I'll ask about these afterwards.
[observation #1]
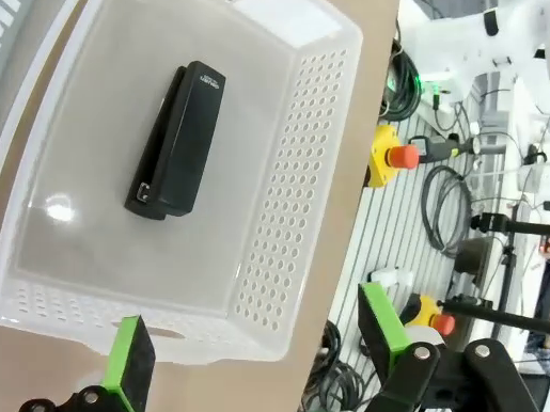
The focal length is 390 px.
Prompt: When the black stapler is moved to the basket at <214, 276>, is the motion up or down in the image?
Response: Down

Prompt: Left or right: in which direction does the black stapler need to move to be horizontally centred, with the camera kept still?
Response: Right

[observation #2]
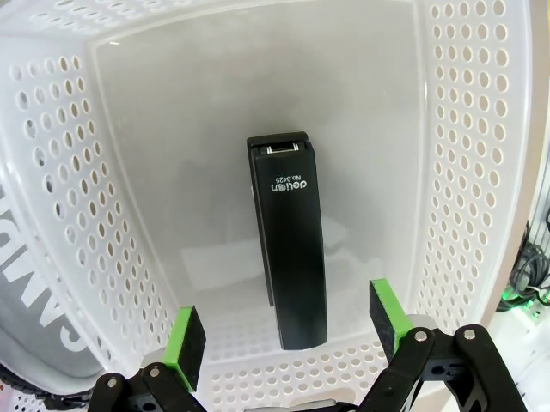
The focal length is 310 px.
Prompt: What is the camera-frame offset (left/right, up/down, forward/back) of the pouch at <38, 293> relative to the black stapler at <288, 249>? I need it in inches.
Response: Left: 6.0 inches, down: 1.3 inches and back: 0.0 inches

